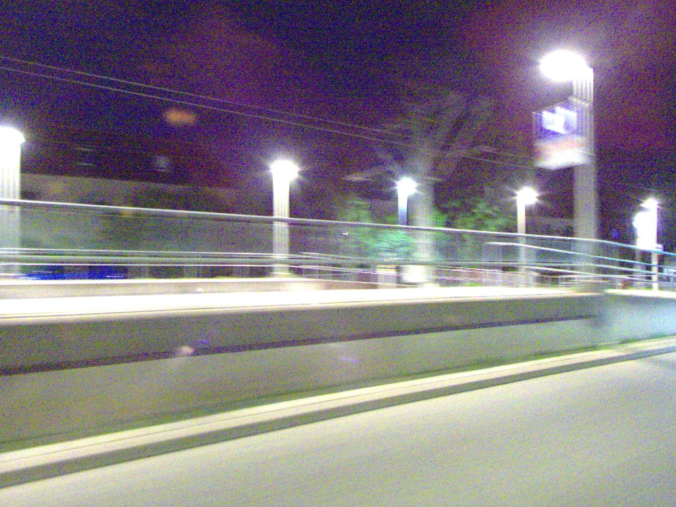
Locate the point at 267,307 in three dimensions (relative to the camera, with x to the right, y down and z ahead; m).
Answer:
(-0.70, 0.52, 4.31)

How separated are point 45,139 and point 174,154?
7585 millimetres

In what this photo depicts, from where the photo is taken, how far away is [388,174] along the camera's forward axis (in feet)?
123

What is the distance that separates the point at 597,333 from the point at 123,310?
756 centimetres

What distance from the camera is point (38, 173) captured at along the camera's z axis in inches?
913

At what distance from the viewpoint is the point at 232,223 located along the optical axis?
67.5ft

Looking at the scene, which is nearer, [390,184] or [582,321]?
[582,321]

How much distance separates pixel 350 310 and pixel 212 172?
26.6m

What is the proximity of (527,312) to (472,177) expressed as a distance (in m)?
22.0

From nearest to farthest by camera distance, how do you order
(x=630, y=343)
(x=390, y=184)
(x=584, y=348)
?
(x=584, y=348) < (x=630, y=343) < (x=390, y=184)

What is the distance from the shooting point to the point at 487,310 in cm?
621

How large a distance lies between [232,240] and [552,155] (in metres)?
15.1

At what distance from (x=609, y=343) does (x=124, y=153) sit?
27946 mm

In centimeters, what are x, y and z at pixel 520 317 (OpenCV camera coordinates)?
(273, 92, 677)

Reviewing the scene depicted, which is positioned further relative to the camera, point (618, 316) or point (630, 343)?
point (618, 316)

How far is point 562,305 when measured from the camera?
23.6ft

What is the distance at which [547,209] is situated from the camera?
4772 centimetres

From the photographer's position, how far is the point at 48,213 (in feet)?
76.9

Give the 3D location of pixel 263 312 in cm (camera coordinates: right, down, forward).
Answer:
(-74, 56, 428)

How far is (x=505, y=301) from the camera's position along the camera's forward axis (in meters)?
6.39

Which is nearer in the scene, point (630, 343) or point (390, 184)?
point (630, 343)

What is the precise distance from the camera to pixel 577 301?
7438mm

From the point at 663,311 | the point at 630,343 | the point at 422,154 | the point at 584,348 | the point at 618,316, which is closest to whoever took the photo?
the point at 584,348
